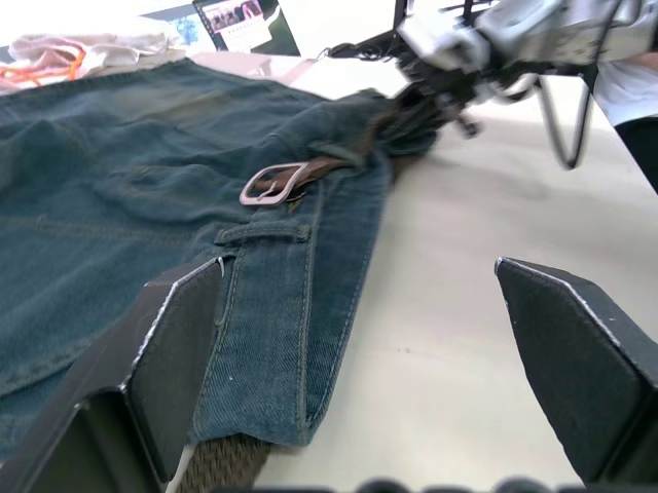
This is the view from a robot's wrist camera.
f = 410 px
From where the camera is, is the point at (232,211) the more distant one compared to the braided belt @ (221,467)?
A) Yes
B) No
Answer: A)
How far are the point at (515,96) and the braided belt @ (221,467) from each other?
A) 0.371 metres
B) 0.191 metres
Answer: A)
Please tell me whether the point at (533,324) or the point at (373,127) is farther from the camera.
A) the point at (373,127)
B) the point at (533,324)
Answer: A)
